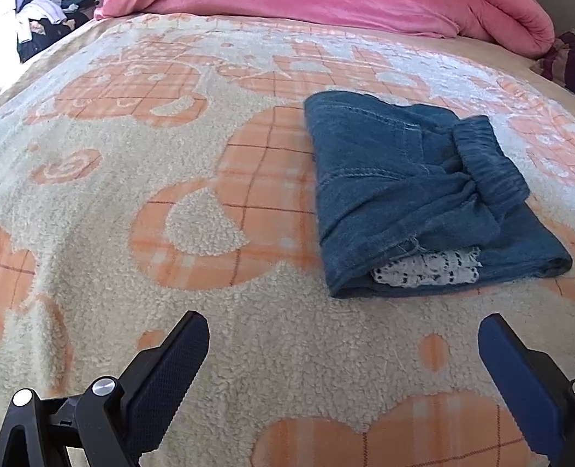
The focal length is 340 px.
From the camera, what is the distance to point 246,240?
0.207 metres

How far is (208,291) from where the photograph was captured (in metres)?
0.181

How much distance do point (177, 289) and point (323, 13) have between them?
0.803m

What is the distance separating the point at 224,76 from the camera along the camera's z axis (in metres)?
0.393

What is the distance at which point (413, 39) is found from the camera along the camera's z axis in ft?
2.389

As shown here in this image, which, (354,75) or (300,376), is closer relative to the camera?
(300,376)

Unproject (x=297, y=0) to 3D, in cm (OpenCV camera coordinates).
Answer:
(0.2, -57.9, 69.5)

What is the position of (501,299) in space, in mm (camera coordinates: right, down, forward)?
(136, 44, 182)

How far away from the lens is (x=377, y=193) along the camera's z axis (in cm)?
18.0

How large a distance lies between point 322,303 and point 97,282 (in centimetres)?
13.4

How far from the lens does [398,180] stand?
18.5 cm

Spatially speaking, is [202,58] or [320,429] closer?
[320,429]

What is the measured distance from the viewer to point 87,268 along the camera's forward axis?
0.594ft

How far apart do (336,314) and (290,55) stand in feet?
1.440

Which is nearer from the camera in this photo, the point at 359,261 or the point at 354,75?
the point at 359,261

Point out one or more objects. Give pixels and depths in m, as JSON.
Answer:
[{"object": "folded denim pants", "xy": [420, 191], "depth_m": 0.179}, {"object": "bed blanket", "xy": [128, 301], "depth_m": 0.171}]

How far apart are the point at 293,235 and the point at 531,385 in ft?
0.540

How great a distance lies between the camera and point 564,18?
1078 millimetres
